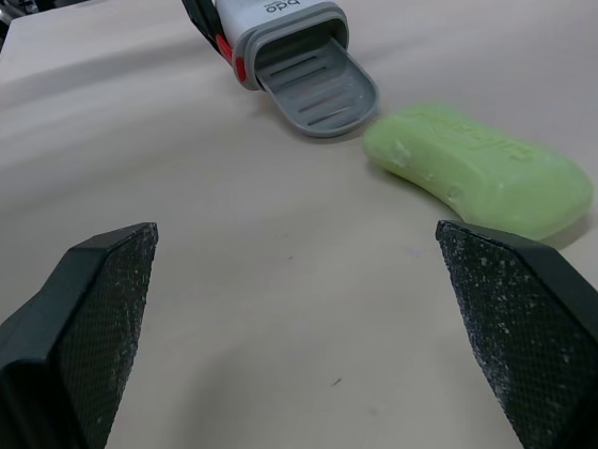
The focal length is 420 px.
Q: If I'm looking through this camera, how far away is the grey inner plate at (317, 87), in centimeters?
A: 24.2 cm
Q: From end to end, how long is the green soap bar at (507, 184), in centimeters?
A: 8.4 cm
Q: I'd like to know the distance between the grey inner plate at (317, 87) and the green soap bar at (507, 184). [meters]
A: 0.128 m
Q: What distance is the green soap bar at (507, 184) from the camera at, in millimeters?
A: 142 mm
